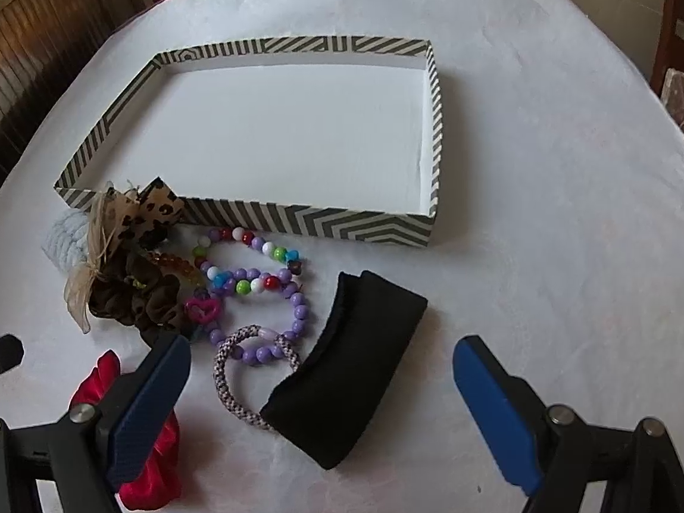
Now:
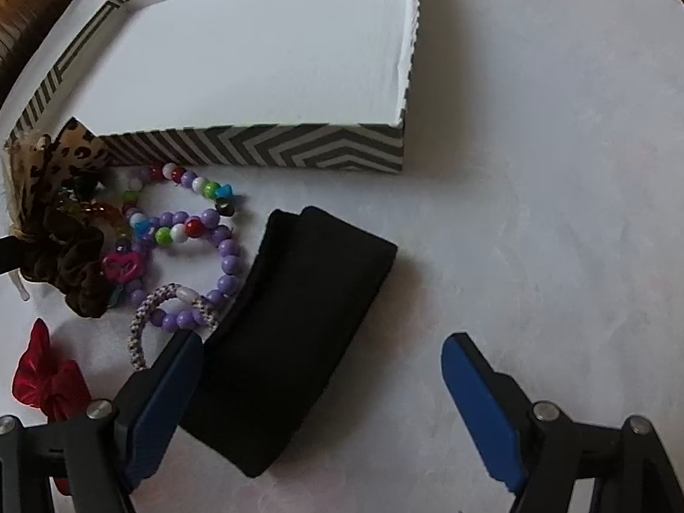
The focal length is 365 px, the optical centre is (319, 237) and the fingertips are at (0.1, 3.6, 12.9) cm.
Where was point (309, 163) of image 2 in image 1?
[359, 238]
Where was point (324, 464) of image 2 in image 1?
[378, 459]
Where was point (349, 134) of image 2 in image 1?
[398, 220]
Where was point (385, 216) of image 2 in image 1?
[415, 279]
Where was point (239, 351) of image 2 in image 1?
[322, 376]
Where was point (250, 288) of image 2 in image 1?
[332, 331]
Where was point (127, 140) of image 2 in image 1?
[206, 204]
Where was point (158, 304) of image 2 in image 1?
[239, 341]
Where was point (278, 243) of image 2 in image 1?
[349, 298]
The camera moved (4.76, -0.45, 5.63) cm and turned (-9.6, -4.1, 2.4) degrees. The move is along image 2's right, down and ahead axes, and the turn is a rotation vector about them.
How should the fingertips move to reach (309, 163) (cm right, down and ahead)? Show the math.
In image 1: (359, 238)
Lens distortion: small
Without the rotation = (359, 238) rotated by (9.6, 4.1, -2.4) degrees = (385, 174)
Parallax in x = 385 - 309 = 76 px
Pixels from centre = 385 - 319 = 66 px
Depth = (focal length * move right - pixels from centre * move ahead) / parallax = (365 * 4.76 - 66 * 5.63) / 76 = (1737.4 - 371.58) / 76 = 1365.82 / 76 = 18.0 cm
Right of the camera = (x - centre x) * depth / focal length = (309 - 319) * 18.0 / 365 = -0.5 cm
Down from the camera = (y - centre y) * depth / focal length = (163 - 237) * 18.0 / 365 = -3.6 cm
Offset = (right, down, depth) - fingertips = (-0.5, -3.6, 18.0) - (0.1, 3.6, 12.9) = (-0.6, -7.2, 5.1) cm
If I closed now, would that point be between the fingertips? no
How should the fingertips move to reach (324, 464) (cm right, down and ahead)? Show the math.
In image 1: (378, 459)
Lens distortion: too large to triangulate
Depth by eye: about 13.0 cm
Right of the camera: about 0.2 cm
Down from the camera: about 9.4 cm
Offset = (right, down, depth) - fingertips = (0.2, 9.4, 13.0) - (0.1, 3.6, 12.9) = (0.1, 5.8, 0.1) cm
If I closed now, would that point be between the fingertips? no
